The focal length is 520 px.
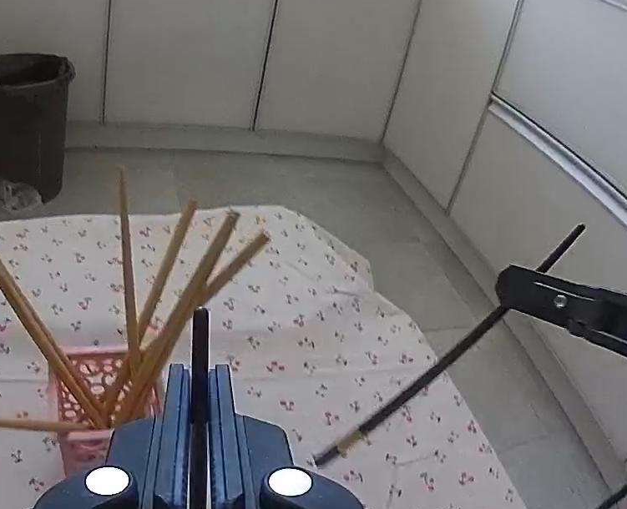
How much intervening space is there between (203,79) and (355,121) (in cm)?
45.8

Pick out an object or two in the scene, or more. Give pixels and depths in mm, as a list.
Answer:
- pink basket (88, 387): 341 mm

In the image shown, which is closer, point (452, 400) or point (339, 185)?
point (452, 400)

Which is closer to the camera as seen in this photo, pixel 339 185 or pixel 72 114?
pixel 72 114

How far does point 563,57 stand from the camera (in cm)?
86.1

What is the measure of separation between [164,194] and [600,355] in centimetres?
99.6

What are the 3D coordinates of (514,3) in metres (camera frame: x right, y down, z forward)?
(0.459, -0.524, 0.957)

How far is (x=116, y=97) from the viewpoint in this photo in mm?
1171

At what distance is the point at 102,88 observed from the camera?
1.142 meters

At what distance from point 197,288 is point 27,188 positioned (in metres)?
0.799

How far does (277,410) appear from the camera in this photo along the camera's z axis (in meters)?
0.451

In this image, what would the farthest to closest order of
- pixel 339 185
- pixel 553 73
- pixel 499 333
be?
pixel 339 185, pixel 499 333, pixel 553 73

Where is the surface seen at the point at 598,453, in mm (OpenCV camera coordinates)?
(557, 360, 812)

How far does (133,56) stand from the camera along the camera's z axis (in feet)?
3.674

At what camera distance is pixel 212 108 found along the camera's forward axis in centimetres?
128.5

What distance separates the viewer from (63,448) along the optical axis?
0.272m

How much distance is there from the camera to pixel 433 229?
1.355 m

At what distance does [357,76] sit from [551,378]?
90.9cm
